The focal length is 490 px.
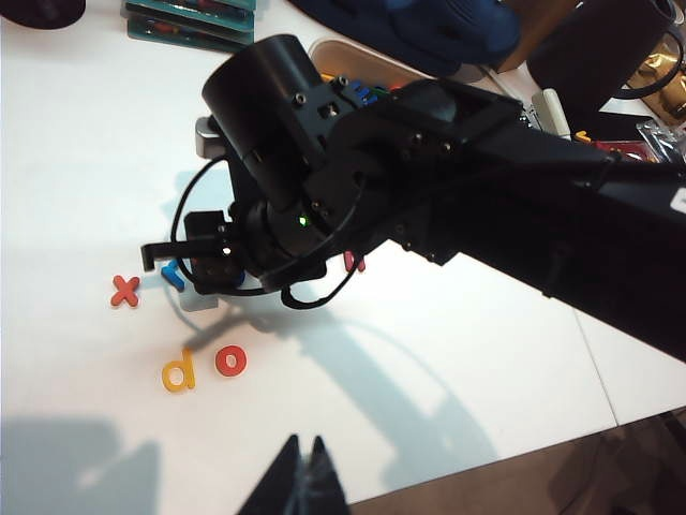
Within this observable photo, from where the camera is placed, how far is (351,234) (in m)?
0.211

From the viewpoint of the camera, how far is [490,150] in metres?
0.174

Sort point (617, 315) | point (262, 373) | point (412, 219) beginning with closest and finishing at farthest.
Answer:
point (617, 315), point (412, 219), point (262, 373)

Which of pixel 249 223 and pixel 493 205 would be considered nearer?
pixel 493 205

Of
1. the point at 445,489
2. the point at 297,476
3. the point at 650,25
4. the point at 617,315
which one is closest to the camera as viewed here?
the point at 297,476

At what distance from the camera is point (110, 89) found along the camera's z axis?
1.520ft

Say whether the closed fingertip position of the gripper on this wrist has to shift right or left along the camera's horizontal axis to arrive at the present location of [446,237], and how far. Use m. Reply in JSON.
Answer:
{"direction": "right", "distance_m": 0.046}

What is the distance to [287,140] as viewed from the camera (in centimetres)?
24.0

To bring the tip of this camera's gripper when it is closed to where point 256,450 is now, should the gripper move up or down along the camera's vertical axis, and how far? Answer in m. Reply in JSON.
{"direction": "down", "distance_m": 0.112}

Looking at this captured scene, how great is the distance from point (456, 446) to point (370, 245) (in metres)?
0.313

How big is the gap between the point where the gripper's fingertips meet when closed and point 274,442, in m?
0.319

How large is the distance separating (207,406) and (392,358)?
6.84 inches

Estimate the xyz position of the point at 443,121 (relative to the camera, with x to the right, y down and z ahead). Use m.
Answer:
(0.035, -0.052, 0.186)

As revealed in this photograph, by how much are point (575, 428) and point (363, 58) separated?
1.534ft

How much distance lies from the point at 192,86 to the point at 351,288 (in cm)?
26.4

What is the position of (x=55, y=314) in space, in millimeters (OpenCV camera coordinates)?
(-222, 42, 366)

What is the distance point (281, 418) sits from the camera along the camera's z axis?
0.400 m

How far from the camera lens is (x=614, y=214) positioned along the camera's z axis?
0.154 m

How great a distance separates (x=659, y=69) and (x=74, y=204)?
2.928ft

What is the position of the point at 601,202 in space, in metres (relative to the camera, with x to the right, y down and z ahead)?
(0.079, -0.018, 0.155)

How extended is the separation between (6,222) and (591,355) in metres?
0.594

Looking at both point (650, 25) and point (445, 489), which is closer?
point (650, 25)

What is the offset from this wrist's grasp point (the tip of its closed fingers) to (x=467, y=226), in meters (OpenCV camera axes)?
(0.052, -0.050, 0.085)

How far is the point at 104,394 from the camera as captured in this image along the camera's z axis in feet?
1.174

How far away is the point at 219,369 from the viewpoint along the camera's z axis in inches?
15.53

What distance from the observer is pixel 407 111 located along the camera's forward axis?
0.191 metres
